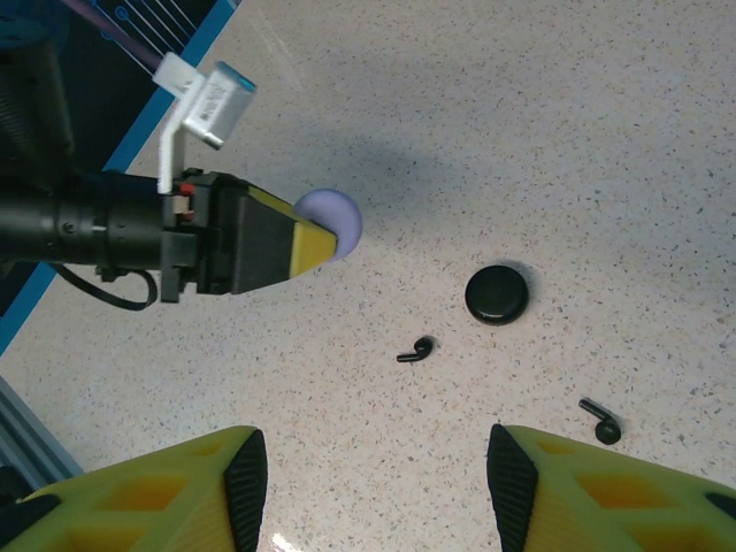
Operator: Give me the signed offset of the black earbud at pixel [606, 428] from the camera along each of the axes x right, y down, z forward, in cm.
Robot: 15.7, 9.8, 29.6
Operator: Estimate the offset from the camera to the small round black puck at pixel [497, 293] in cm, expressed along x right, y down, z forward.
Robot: 9.9, 1.0, 34.8
